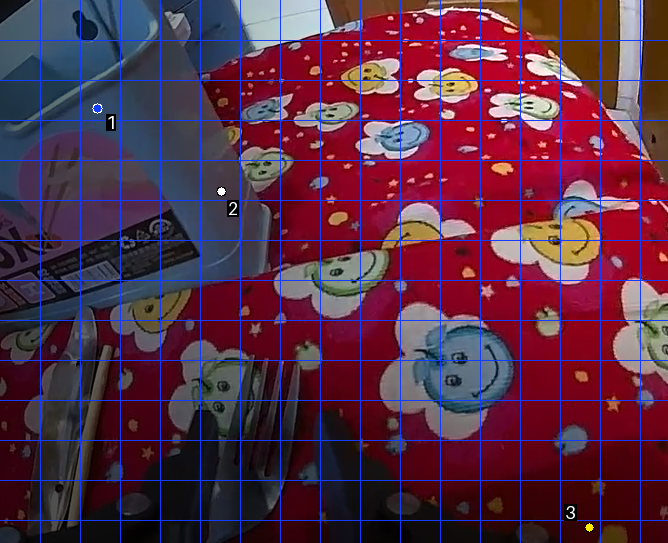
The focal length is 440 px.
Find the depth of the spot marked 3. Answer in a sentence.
The depth of the spot marked 3 is 8.0 cm.
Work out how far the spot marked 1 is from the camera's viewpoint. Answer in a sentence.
The camera sees the spot marked 1 at a depth of 10.8 cm.
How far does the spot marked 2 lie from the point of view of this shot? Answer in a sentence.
The spot marked 2 is at a depth of 15.8 cm.
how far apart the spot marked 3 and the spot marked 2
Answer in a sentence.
The actual distance between the spot marked 3 and the spot marked 2 is close to 16.0 cm.
